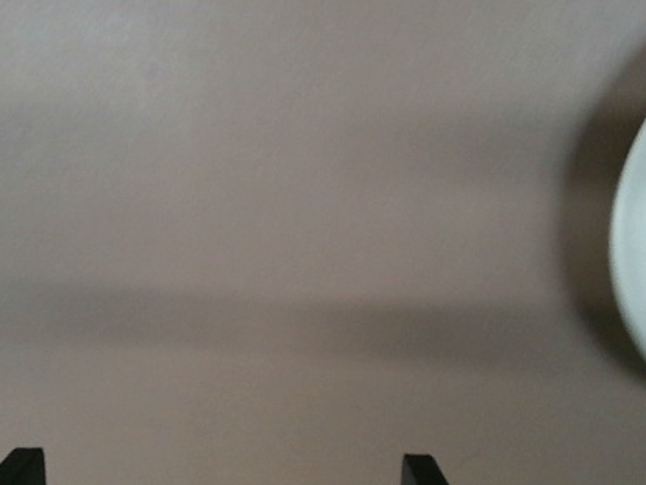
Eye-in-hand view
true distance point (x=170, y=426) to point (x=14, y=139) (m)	0.169
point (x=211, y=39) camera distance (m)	0.269
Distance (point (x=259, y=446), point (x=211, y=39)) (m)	0.208
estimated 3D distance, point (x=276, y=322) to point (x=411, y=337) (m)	0.066
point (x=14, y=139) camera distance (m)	0.283
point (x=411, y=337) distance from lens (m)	0.301
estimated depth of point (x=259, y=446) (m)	0.320
